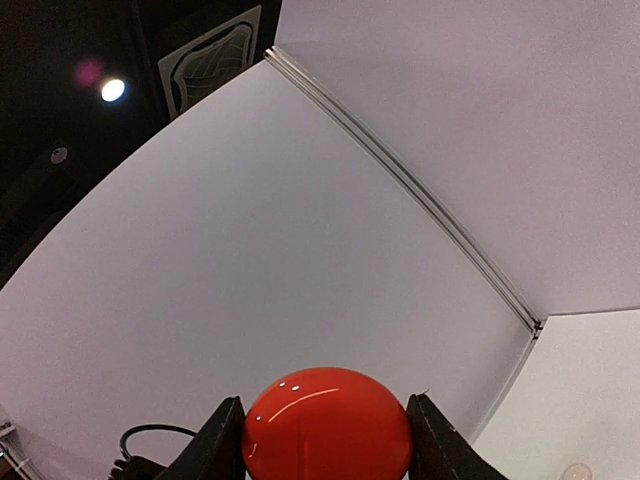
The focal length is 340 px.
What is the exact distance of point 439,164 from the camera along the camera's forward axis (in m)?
0.651

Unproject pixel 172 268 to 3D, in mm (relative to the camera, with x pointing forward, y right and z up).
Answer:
(589, -275, -54)

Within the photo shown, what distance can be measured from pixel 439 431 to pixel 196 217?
2.027 ft

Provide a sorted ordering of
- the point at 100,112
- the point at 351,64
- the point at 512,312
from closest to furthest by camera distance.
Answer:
the point at 351,64
the point at 512,312
the point at 100,112

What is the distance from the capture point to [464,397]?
26.63 inches

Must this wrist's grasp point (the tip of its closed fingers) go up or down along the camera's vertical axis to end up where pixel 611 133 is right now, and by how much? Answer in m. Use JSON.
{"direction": "up", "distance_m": 0.197}

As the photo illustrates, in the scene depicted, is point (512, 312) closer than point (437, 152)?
No

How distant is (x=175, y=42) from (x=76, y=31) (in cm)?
76.8

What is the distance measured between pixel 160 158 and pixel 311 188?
0.318m

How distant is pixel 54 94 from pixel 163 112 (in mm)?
936

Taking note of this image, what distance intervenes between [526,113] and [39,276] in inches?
35.72

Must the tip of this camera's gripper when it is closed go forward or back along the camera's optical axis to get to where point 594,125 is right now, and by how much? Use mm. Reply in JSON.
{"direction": "forward", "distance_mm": 255}

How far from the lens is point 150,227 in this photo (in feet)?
1.946

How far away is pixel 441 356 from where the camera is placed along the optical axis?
684 mm

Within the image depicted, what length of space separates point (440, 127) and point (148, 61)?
7.450ft

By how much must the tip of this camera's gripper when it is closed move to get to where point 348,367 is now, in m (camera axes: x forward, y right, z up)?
(0.538, 0.051, -0.197)

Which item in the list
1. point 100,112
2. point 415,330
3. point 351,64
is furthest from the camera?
point 100,112

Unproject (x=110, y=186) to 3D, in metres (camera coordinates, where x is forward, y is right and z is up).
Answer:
(0.587, -0.421, 0.105)

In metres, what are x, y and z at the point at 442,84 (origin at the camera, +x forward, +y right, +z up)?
(0.503, 0.201, 0.256)

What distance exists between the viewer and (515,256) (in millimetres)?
667

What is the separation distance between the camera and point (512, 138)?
18.73 inches

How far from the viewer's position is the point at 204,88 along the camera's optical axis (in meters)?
2.633

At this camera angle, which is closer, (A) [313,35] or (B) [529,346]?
(A) [313,35]

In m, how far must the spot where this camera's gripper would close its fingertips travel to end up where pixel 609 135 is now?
0.503

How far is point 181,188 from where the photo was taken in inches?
24.60

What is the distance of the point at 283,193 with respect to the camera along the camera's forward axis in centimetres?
67.4

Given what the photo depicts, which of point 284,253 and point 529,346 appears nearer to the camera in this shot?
point 284,253
